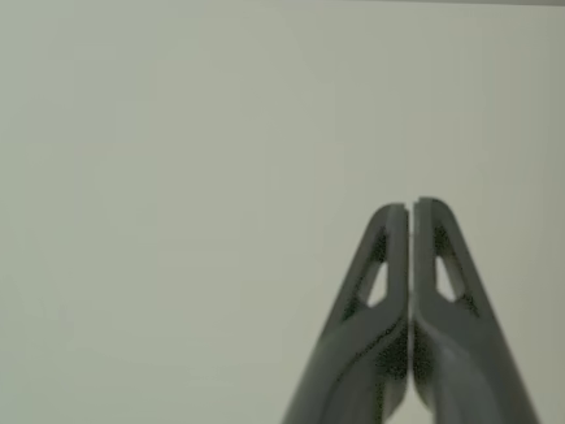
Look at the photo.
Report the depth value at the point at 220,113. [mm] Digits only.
749
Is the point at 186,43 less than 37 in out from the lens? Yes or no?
yes
